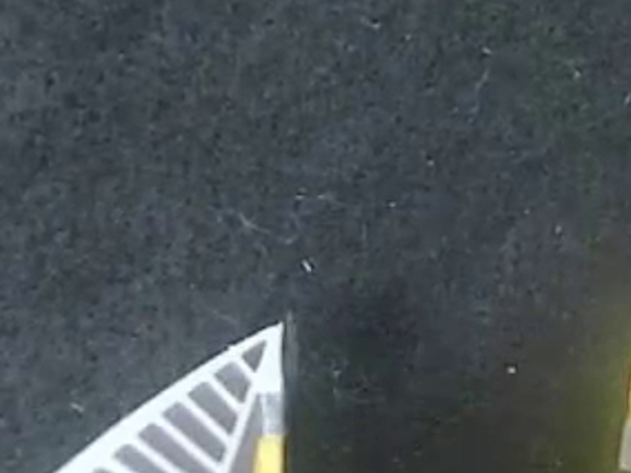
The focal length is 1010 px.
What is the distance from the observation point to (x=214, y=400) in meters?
0.111

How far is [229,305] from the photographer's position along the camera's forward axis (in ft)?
0.452

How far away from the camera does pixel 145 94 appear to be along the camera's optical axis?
135 millimetres

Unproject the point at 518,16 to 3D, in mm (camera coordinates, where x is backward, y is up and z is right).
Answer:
(-135, 30, 28)

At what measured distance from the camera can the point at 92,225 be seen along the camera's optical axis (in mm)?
137

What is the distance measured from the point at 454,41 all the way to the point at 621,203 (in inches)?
1.27

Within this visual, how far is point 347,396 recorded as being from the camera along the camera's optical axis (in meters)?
0.139

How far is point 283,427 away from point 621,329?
0.053 meters

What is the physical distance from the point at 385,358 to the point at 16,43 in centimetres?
6.4

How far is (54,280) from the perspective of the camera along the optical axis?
137mm

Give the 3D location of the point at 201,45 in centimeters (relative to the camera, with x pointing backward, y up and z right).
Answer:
(-13.5, 2.5, -1.5)

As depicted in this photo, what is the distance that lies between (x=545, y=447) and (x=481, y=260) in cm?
2.8

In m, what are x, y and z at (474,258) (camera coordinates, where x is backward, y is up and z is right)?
(-0.138, -0.003, 0.022)

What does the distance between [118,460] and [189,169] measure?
0.047 m

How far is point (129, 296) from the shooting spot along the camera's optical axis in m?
0.138

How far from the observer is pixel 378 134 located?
136 mm

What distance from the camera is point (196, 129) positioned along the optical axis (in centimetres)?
13.6

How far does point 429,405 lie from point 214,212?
40mm
